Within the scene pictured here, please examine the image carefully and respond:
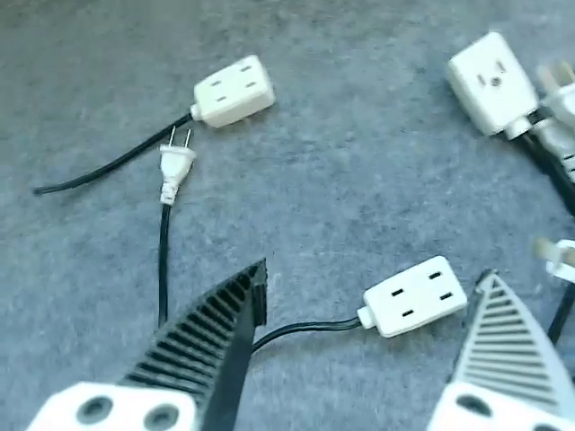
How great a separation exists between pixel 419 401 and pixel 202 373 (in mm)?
179

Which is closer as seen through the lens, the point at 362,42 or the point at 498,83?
the point at 498,83

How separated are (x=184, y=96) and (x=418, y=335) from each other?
217 mm

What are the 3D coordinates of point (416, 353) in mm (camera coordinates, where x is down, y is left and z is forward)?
(76, -72, 228)

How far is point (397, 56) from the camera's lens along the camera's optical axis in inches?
10.02

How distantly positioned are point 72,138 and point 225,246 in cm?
14.7

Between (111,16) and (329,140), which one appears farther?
(111,16)

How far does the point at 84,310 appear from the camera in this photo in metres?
0.28

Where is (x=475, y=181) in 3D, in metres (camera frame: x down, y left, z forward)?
(-0.021, -0.108, 0.234)

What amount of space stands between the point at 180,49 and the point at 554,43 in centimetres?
24.0

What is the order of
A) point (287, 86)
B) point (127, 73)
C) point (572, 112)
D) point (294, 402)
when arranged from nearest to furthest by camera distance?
1. point (572, 112)
2. point (294, 402)
3. point (287, 86)
4. point (127, 73)

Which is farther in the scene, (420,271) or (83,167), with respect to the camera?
(83,167)

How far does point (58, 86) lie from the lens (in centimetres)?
31.2

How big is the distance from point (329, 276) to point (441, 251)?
0.216 ft

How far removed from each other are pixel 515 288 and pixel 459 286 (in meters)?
0.04

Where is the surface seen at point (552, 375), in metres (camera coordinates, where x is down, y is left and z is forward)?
(0.031, -0.052, 0.079)

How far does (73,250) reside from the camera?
0.945ft

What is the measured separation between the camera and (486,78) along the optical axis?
8.62 inches

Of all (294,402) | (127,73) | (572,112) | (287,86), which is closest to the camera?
(572,112)

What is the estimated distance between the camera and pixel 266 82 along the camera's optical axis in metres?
0.25

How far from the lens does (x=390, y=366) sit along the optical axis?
23.0 centimetres

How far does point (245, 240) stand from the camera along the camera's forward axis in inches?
10.24

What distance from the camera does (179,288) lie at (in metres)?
0.27
